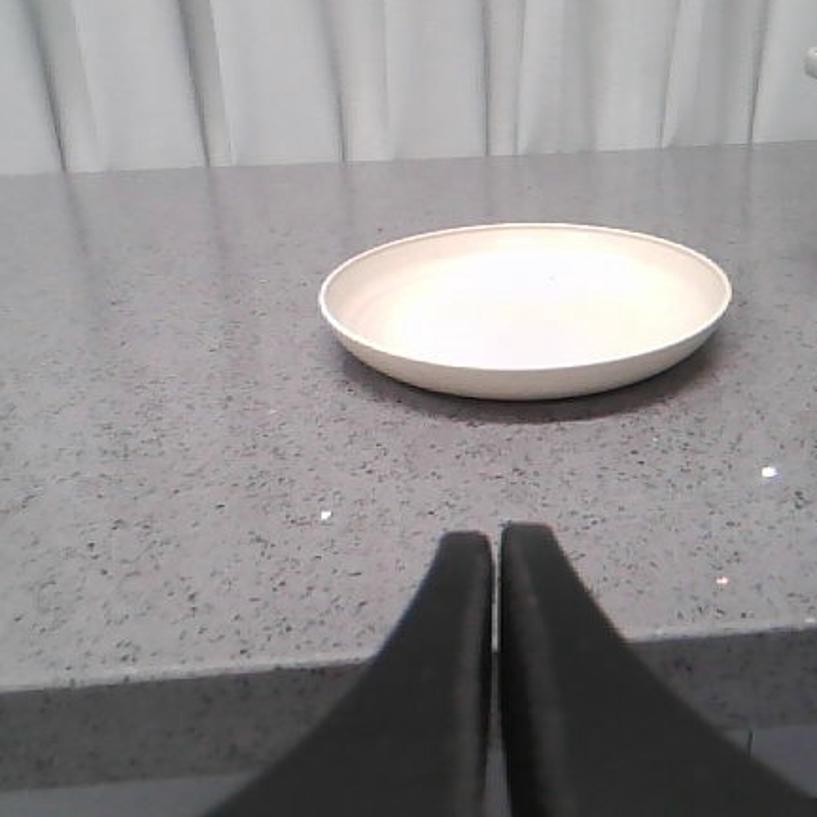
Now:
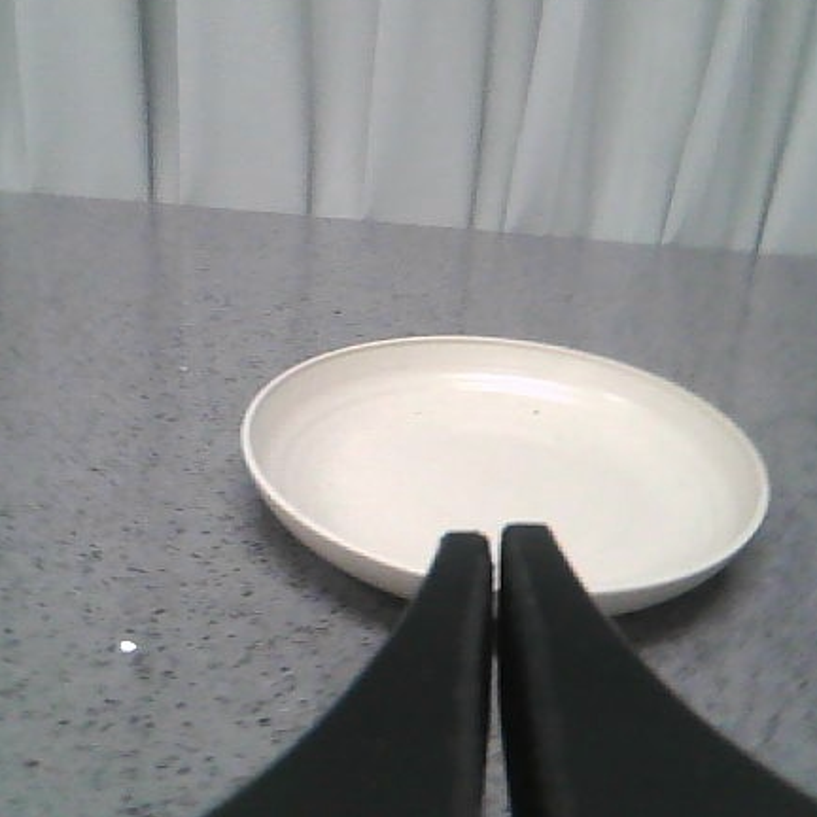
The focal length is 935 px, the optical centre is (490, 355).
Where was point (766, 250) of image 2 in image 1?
[755, 142]
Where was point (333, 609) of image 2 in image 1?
[408, 411]
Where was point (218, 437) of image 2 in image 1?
[301, 321]
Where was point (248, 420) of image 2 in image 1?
[324, 293]
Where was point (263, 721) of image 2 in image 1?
[369, 471]
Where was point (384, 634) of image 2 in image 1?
[446, 420]
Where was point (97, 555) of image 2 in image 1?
[229, 398]
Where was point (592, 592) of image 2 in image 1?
[591, 365]
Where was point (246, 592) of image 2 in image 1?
[342, 408]
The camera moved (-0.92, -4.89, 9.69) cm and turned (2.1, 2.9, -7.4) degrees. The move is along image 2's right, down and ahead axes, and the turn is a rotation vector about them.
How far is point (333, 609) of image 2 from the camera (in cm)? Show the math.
Match in image 1: (408, 411)
Lens distortion: small
Corrected for the turn = (408, 411) rotated by (-2.1, -2.9, 7.4) degrees = (351, 432)
Shift in y = 432 - 609 = -177 px
Pixels from centre = 432 - 355 = 77 px
Depth = (focal length * move down - pixels from centre * move ahead) / shift = (935 * (-4.89) - 77 * 9.69) / (-177) = (-4572.15 - 746.13) / (-177) = -5318.28 / (-177) = 30.0 cm
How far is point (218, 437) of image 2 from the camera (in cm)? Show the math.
Match in image 1: (301, 321)
Lens distortion: small
Corrected for the turn = (301, 321) rotated by (-2.1, -2.9, 7.4) degrees = (255, 328)
Shift in y = 328 - 437 = -109 px
Pixels from centre = 328 - 355 = -27 px
Depth = (focal length * move down - pixels from centre * move ahead) / shift = (935 * (-4.89) - (-27) * 9.69) / (-109) = (-4572.15 - (-261.63)) / (-109) = -4310.52 / (-109) = 39.5 cm
